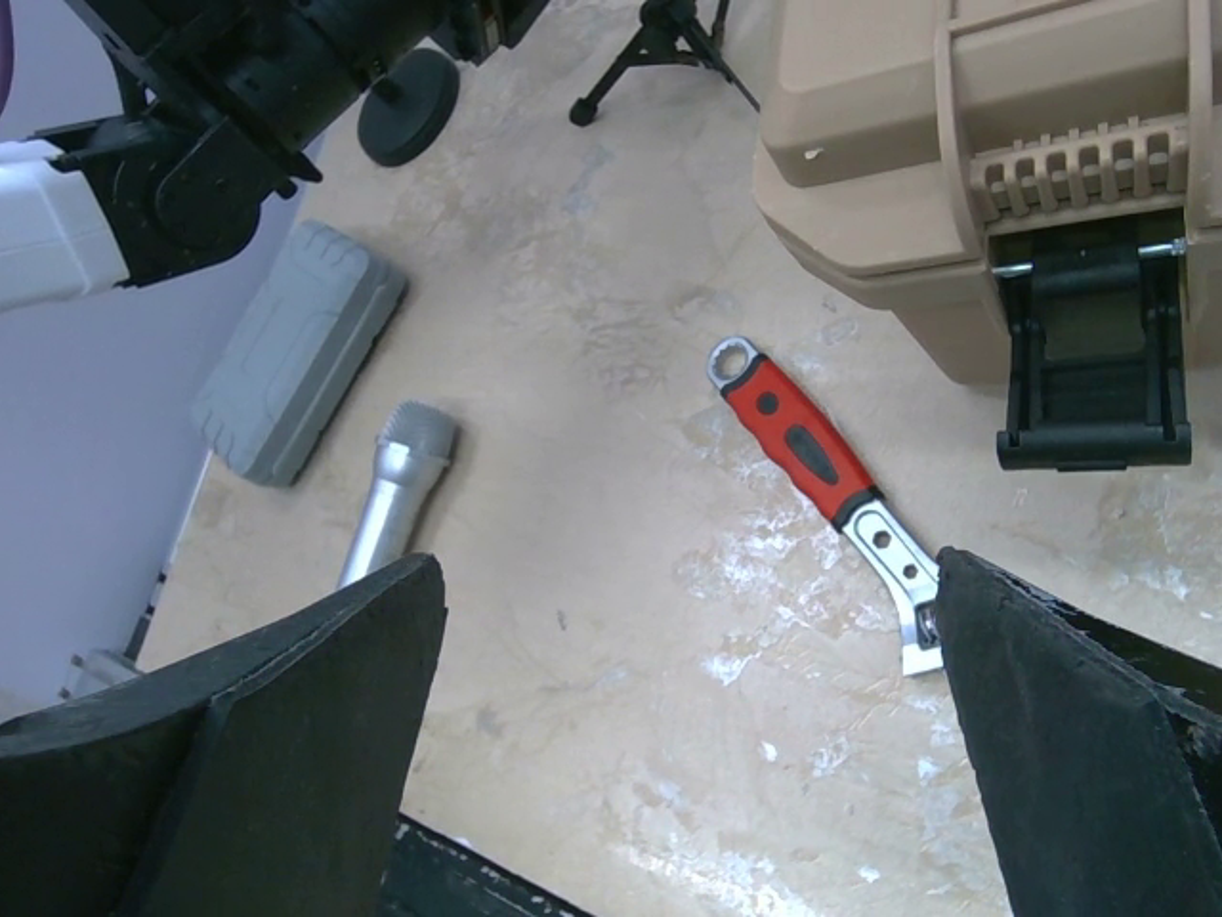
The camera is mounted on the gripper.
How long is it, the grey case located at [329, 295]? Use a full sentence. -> The length of the grey case located at [329, 295] is about 194mm.
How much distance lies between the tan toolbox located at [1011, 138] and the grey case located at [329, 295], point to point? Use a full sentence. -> The distance from the tan toolbox located at [1011, 138] to the grey case located at [329, 295] is 545mm.
